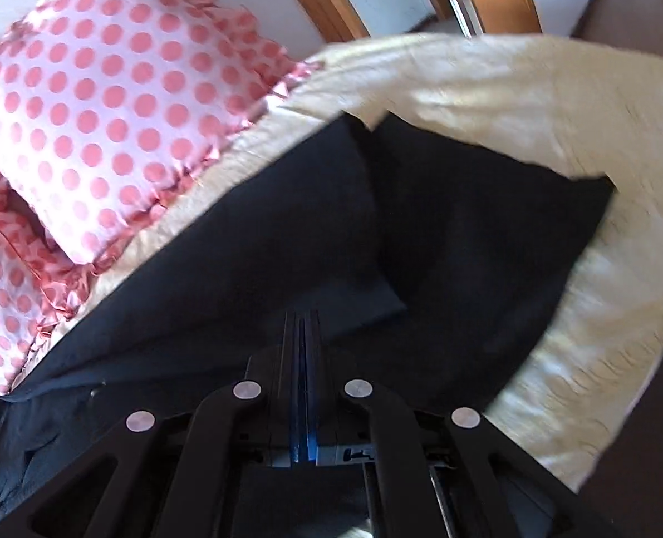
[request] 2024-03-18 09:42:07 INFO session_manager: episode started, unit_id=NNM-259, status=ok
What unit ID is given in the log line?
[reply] The unit ID in the log line is NNM-259.
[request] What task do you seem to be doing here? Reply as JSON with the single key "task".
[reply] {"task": "folding a black garment"}
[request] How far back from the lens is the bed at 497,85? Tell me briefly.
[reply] Roughly 0.203 m.
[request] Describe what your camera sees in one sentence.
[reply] A black gripper with closed fingers is above a partly folded dark garment spread on a shiny cream-coloured cover, with pink polka-dotted ruffled pillows at the left.
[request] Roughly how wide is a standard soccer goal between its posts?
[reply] About 7.3 metres
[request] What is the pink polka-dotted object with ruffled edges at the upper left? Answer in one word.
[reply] Pillow
